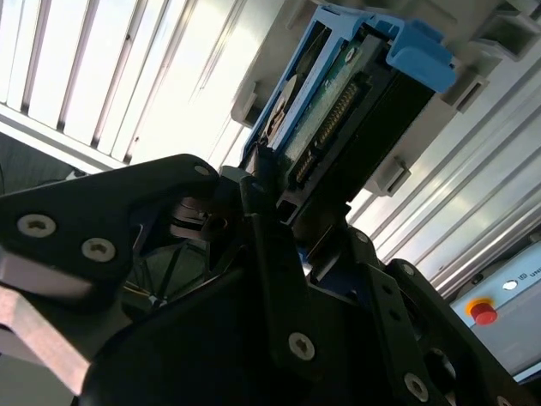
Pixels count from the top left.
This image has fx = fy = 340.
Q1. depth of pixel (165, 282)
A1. 1.359 m

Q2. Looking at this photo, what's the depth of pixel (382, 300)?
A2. 0.089 m

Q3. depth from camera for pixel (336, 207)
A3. 0.126 m

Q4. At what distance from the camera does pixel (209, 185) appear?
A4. 0.108 m

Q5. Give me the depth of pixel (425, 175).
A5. 0.403 m

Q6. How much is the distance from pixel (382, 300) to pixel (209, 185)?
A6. 0.061 m

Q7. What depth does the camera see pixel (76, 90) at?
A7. 0.363 m

